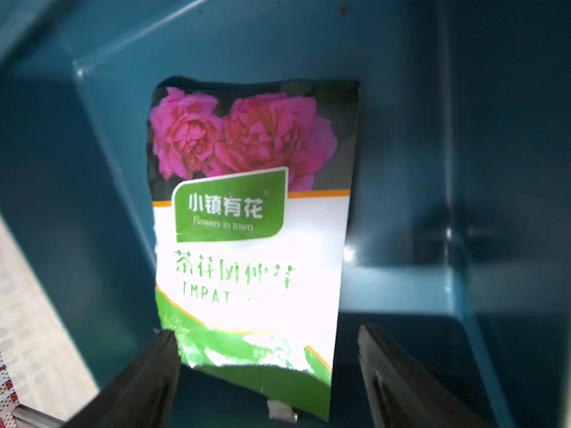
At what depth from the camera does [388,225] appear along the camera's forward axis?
12.1cm

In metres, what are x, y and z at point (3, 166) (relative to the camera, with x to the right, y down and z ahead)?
(-0.127, -0.020, 0.097)

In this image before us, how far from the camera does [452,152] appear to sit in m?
0.107

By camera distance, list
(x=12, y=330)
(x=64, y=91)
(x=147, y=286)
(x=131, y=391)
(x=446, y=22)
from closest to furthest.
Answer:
1. (x=131, y=391)
2. (x=446, y=22)
3. (x=64, y=91)
4. (x=147, y=286)
5. (x=12, y=330)

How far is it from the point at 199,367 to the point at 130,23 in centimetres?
17.4

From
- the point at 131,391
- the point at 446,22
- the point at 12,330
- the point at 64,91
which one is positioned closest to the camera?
the point at 131,391

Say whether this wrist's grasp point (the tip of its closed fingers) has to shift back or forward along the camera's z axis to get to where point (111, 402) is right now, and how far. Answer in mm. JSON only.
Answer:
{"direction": "back", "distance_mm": 37}

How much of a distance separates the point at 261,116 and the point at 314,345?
10.6 centimetres

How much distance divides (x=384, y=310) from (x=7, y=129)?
20.2 centimetres

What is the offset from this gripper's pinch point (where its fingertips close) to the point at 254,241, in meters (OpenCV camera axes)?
(-0.008, -0.037, 0.022)

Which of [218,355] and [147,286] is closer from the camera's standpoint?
[218,355]

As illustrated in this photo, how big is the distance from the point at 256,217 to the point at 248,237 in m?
0.011

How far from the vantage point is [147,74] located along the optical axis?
119 mm

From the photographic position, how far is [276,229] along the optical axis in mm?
115

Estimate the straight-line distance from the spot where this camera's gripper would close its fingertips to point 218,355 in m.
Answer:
0.056

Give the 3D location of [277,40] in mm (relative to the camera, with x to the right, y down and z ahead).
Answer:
(-4, -71, 104)

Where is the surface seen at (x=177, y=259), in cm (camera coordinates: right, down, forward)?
(-6.0, 2.3, 12.7)

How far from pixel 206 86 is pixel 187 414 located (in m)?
0.176

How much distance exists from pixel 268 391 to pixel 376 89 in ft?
0.499

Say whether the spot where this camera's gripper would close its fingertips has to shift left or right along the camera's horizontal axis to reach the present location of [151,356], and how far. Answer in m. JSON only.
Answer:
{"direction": "left", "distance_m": 0.036}

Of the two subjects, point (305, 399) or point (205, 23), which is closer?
point (205, 23)

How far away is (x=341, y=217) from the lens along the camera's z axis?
4.38 inches

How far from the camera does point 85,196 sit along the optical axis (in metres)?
0.128

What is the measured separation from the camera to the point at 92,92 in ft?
0.418

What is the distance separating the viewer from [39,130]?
0.109m

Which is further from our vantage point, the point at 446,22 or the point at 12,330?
the point at 12,330

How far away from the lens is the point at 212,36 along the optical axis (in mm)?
108
